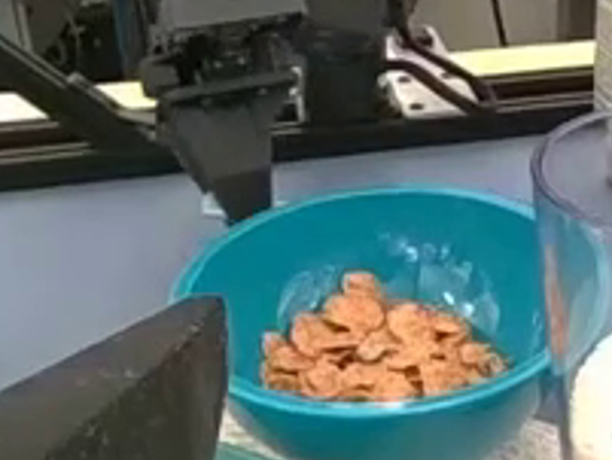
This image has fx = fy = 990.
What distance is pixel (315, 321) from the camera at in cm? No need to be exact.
Roughly 39 cm

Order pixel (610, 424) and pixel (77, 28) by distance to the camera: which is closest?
Pixel (610, 424)

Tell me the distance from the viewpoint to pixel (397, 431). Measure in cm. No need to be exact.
Roughly 29 cm

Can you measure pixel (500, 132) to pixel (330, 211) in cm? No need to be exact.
Roughly 23 cm

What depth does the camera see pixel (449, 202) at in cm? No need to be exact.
Roughly 40 cm

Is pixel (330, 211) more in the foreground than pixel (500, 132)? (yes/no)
Yes

